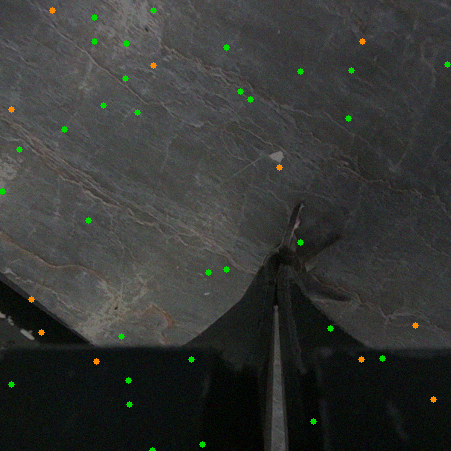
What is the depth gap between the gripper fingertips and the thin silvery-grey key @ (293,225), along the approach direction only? 0.016 m along the approach axis.
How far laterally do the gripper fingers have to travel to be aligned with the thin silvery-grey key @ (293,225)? Roughly 0.006 m right.
